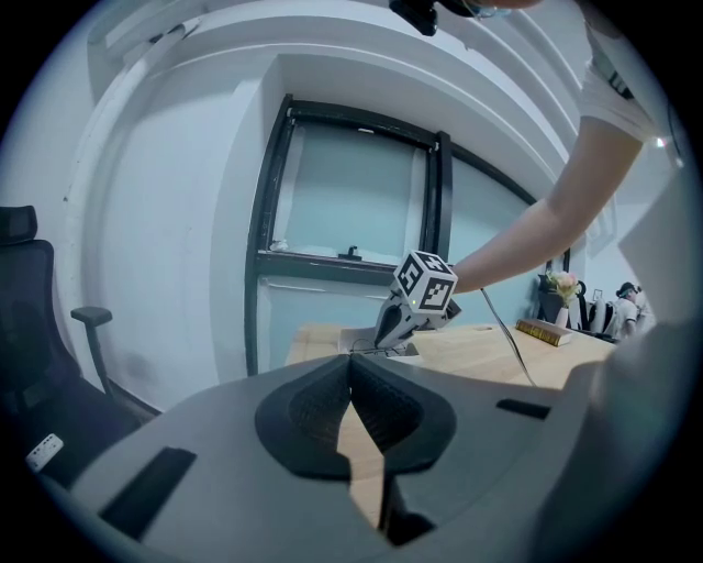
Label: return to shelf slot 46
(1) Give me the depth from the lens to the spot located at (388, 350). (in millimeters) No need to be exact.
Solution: 316 mm
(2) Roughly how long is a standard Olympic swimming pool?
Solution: 50 metres
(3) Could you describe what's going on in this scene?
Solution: A wide, round fisheye view shows a white room with a dark-framed window and a light wooden table. Someone's arm reaches in from the right, with the hand at a device topped by a patterned cube. An office chair stands on the left, and the dark jaws of a gripper fill the foreground.
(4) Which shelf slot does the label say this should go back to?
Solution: Slot 46
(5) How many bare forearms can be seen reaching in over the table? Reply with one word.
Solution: One
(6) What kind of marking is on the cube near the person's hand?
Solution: Black and white square marker patterns
